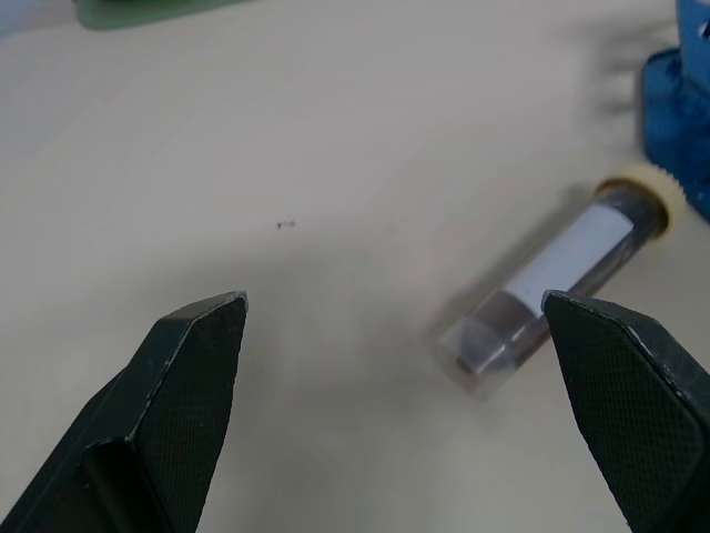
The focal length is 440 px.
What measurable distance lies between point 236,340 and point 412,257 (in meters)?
0.123

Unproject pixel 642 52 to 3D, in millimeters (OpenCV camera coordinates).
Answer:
(176, -132, 266)

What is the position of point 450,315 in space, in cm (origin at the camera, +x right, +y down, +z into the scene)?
(4.0, 2.0, 18.5)

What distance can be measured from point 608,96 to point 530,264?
14.8 centimetres

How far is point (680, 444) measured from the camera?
0.060m

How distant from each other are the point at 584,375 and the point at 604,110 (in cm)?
21.5

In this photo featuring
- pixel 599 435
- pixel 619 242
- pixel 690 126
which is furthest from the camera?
pixel 690 126

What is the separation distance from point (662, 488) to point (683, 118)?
22.1cm

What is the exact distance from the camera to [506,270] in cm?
19.4

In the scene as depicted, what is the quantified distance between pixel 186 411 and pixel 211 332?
0.63 inches

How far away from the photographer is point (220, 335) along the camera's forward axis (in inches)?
3.36

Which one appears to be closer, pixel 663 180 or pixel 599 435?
pixel 599 435

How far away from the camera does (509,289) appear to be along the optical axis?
0.542 ft

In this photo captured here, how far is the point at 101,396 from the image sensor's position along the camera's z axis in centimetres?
6.2

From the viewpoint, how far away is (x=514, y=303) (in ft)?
0.526

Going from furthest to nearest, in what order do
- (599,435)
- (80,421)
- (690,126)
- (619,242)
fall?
1. (690,126)
2. (619,242)
3. (599,435)
4. (80,421)

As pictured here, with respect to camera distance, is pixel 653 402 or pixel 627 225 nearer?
pixel 653 402

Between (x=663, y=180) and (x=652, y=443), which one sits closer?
(x=652, y=443)

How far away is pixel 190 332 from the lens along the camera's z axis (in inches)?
2.84

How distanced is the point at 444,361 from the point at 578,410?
8.2 cm

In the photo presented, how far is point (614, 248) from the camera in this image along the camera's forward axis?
16.6 cm

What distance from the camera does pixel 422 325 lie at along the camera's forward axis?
0.602 ft

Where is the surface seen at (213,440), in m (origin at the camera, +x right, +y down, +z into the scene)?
(-0.025, 0.031, 0.079)
